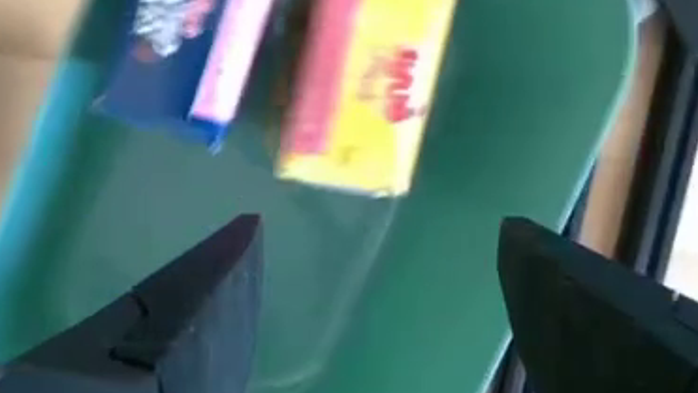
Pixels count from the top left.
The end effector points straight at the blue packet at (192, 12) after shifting 2in to the left and 1in up.
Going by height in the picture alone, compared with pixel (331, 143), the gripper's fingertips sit lower.
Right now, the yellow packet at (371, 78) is 3in from the gripper tips.
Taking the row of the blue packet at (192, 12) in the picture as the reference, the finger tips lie below it.
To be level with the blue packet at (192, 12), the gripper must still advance 3in.
